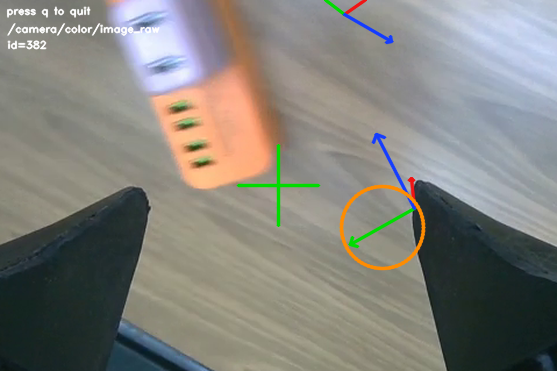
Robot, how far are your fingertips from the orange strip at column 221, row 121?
0.090 m
